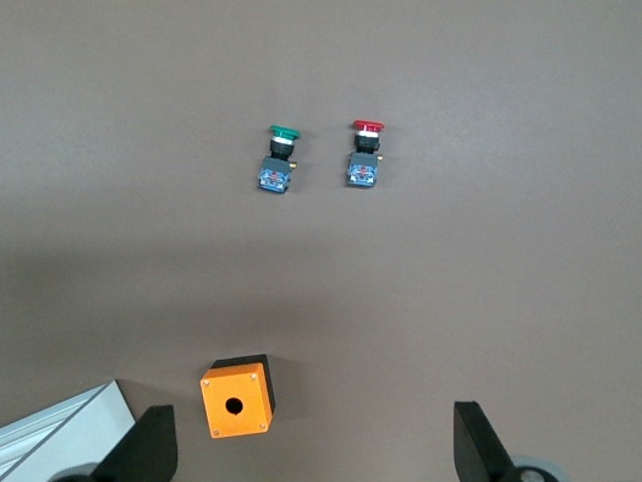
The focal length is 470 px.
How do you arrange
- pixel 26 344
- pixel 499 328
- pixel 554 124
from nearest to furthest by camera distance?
1. pixel 554 124
2. pixel 499 328
3. pixel 26 344

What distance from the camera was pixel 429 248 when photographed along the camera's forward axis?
1.981 feet

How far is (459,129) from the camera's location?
1.906 feet

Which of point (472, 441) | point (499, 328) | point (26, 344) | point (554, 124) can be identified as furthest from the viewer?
point (26, 344)

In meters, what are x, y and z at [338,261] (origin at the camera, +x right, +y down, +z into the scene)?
(0.023, 0.026, 0.615)

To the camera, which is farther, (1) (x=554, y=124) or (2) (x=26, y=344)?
(2) (x=26, y=344)

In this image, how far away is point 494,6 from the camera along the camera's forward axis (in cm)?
55.7

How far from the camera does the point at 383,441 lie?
25.37 inches

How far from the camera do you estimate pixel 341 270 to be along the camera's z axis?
2.022 feet

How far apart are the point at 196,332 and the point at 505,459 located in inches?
22.58

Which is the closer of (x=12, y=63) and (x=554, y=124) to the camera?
(x=554, y=124)

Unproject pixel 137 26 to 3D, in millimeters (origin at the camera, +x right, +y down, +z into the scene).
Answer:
(-226, -266, 593)

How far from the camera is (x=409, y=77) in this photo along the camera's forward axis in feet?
1.893

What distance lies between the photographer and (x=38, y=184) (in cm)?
63.1

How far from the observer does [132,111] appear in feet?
1.997

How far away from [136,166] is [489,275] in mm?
476

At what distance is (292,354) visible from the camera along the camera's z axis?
0.636 m

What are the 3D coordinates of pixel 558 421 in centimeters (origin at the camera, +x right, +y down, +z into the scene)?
(32.2, 24.5, 62.2)

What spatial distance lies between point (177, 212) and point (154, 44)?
210 millimetres

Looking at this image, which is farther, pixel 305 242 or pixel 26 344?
pixel 26 344

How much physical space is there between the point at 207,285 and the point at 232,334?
7.4 centimetres

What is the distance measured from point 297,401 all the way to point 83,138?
1.455ft

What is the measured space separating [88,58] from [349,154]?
34.8cm
